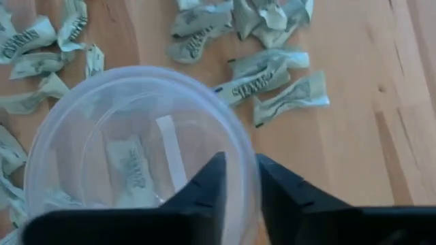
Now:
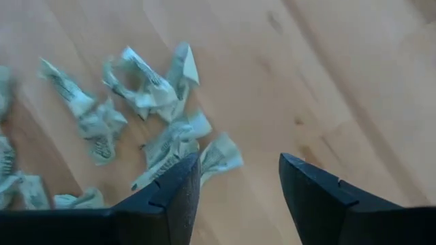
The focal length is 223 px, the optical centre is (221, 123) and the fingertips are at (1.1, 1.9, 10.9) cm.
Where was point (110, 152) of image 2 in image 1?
[198, 53]
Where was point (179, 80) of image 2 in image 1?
[294, 13]
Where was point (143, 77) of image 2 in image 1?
out of view
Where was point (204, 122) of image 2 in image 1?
[305, 56]
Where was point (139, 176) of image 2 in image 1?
[225, 83]
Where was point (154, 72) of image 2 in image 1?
out of view
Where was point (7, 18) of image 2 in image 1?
out of view
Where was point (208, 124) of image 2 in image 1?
[307, 59]
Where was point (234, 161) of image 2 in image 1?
[320, 100]
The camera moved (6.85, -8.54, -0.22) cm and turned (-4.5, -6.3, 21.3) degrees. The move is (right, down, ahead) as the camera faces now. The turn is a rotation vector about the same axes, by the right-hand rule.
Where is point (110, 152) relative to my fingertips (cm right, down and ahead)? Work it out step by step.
Same point in image 1: (198, 53)
Lens distortion: small
Without the rotation = (198, 53) rotated by (4.5, 6.3, -21.3) degrees = (194, 44)
Disparity in y = 44 − 152 = -108 px
Pixels from centre = 44 − 123 = -79 px
Depth = (focal length × move down − pixels from centre × move ahead) ÷ disparity = (223 × (-8.54) − (-79) × (-0.22)) ÷ (-108) = (-1904.42 − 17.38) ÷ (-108) = -1921.8 ÷ (-108) = 17.8 cm
Right of the camera = (x − centre x) × depth ÷ focal length = (110 − 221) × 17.8 ÷ 223 = -8.9 cm
Down from the camera = (y − centre y) × depth ÷ focal length = (152 − 123) × 17.8 ÷ 223 = 2.3 cm
Offset = (right, down, depth) − fingertips = (-8.9, 2.3, 17.8) − (1.1, 1.9, 10.9) = (-10.0, 0.4, 6.9) cm
Between the fingers? no
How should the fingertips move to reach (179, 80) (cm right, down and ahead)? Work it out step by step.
Same point in image 1: (294, 13)
Lens distortion: small
Without the rotation = (294, 13) rotated by (4.5, 6.3, -21.3) degrees = (273, -39)
Disparity in y = -39 − 80 = -119 px
Pixels from centre = -39 − 123 = -162 px
Depth = (focal length × move down − pixels from centre × move ahead) ÷ disparity = (223 × (-8.54) − (-162) × (-0.22)) ÷ (-119) = (-1904.42 − 35.64) ÷ (-119) = -1940.06 ÷ (-119) = 16.3 cm
Right of the camera = (x − centre x) × depth ÷ focal length = (179 − 221) × 16.3 ÷ 223 = -3.1 cm
Down from the camera = (y − centre y) × depth ÷ focal length = (80 − 123) × 16.3 ÷ 223 = -3.1 cm
Offset = (right, down, depth) − fingertips = (-3.1, -3.1, 16.3) − (1.1, 1.9, 10.9) = (-4.2, -5.0, 5.4) cm
Between the fingers? no
